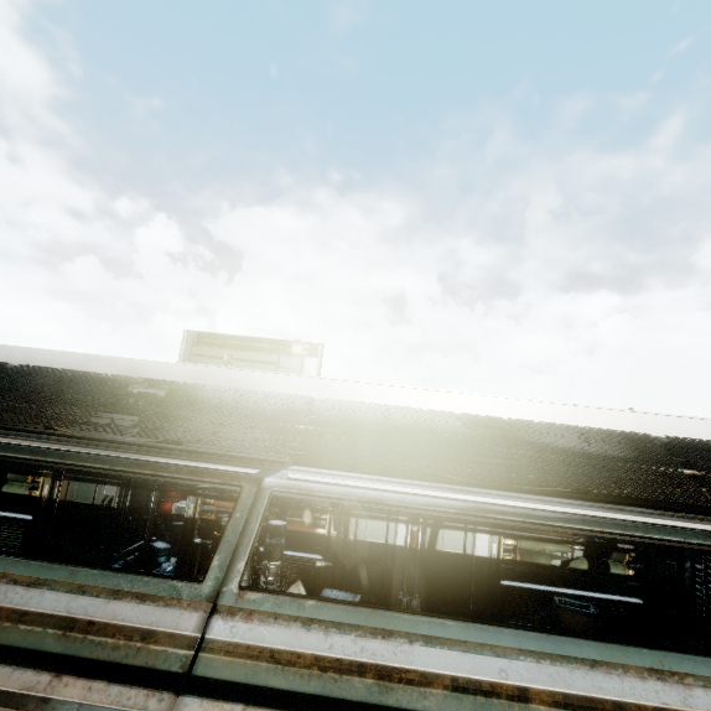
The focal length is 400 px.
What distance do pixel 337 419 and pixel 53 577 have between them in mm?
2472

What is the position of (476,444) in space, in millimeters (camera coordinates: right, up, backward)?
(1168, -873, -3805)

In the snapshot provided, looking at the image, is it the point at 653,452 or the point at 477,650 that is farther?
the point at 653,452

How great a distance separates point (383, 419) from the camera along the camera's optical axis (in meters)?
4.08

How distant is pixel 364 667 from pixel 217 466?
1.71 m

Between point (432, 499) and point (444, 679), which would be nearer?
point (444, 679)

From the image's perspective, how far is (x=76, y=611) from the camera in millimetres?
1908

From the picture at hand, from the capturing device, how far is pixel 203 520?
9.71m

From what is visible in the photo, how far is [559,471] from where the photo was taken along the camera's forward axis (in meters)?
3.57

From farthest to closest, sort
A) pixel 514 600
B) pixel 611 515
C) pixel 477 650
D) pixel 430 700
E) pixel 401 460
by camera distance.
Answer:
pixel 514 600 > pixel 401 460 > pixel 611 515 > pixel 477 650 > pixel 430 700

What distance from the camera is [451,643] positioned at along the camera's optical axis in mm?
1853

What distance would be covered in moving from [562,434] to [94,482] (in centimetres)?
1061

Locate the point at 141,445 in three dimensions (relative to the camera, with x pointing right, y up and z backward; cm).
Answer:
(-190, -82, -354)

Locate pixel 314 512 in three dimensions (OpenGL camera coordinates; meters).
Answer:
(-0.99, -3.80, -9.47)

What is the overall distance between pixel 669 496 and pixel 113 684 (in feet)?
13.3

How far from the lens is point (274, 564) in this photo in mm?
7857

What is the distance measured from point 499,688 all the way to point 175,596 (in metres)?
1.58

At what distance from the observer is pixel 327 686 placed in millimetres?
1703

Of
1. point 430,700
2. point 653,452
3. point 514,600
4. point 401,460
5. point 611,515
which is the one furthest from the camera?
point 514,600

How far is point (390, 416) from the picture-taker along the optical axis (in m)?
4.13

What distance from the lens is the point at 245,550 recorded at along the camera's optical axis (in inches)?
85.9

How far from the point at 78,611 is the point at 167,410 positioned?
2.27m
